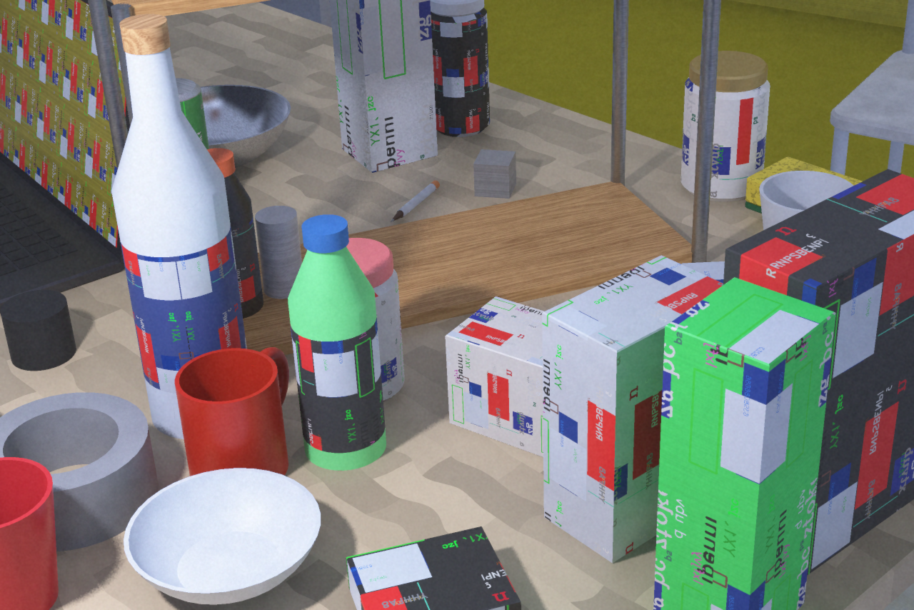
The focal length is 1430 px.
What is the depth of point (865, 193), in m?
0.859
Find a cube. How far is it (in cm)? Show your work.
Pixel: (495, 173)
Edge pixels: (494, 150), (494, 197)
Size in pixels = 197 - 150 = 47 px
Real size: about 4.5 cm
Depth = focal length * real size / size in pixels = 1430 * 4.5 / 47 = 136.9 cm
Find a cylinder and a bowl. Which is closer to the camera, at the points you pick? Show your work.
Cylinder: pixel (278, 249), depth: about 116.2 cm
Bowl: pixel (223, 535), depth: about 93.2 cm
Depths: 93.2 < 116.2
Answer: bowl
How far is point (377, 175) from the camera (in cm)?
141.5
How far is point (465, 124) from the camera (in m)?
1.476
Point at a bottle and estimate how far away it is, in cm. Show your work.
Pixel: (171, 227)
Edge pixels: (138, 15), (197, 356)
Size in pixels = sqrt((197 - 138)^2 + (356 - 15)^2) = 346 px
Real size: about 23.7 cm
Depth = focal length * real size / size in pixels = 1430 * 23.7 / 346 = 98.0 cm
